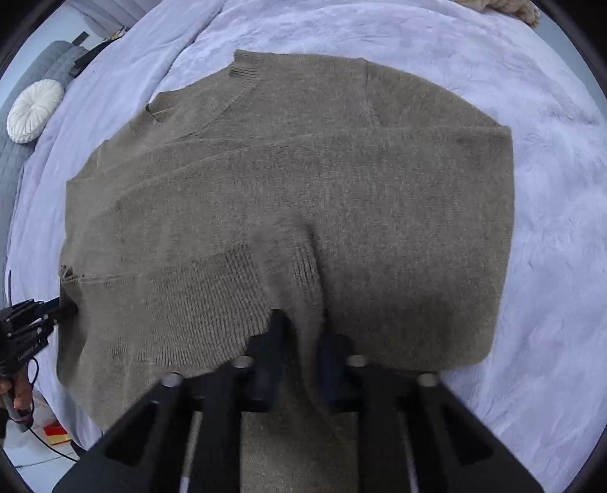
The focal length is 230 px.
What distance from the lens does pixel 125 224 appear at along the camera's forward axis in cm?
15.2

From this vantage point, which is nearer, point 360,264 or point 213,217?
point 360,264

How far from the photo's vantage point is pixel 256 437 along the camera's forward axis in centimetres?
10.2

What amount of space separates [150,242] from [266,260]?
0.094 meters

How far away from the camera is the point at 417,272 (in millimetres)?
101

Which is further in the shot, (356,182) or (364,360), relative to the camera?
(356,182)

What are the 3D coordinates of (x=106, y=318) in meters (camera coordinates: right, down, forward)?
(-0.168, 0.051, 0.148)

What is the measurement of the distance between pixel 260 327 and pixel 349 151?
104mm

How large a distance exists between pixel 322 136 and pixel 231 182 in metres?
0.060

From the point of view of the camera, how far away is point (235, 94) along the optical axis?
0.474 ft

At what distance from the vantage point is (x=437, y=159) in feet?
0.343

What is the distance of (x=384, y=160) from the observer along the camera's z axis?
0.365 ft

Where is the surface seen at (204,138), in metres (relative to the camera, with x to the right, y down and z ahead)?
(-0.069, -0.088, 0.145)

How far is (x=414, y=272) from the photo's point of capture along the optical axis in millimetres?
101

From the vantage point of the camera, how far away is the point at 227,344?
0.390 feet

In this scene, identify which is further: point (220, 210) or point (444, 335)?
point (220, 210)

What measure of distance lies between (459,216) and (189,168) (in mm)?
168
